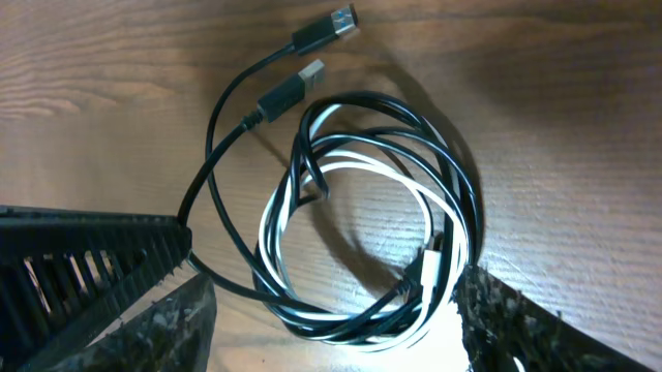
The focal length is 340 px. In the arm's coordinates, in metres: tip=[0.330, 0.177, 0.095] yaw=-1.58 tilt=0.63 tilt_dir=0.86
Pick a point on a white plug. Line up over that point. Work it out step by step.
White plug: at (429, 271)
Spot straight below the gripper: (420, 241)
Gap right in the image: about 0.010 m
Gap up in the image: about -0.010 m
Image right, in the arm's axes = (cos(yaw), sin(yaw)) = (cos(-1.58), sin(-1.58)) = (-0.009, -1.000)
Image up, in the arm's axes = (-sin(yaw), cos(yaw)) = (1.000, -0.009)
Move = gap right * image right + gap up * image up = 0.010 * (-0.009, -1.000) + (-0.010) * (1.000, -0.009) = (-0.010, -0.010) m
Target = tip + move = (0.330, 0.177) + (-0.010, -0.010) = (0.320, 0.167) m
Distance to move = sqrt((-0.010)^2 + (-0.010)^2) = 0.014 m
Lined up before moving (within 0.02 m)? 0.014 < 0.02, so yes
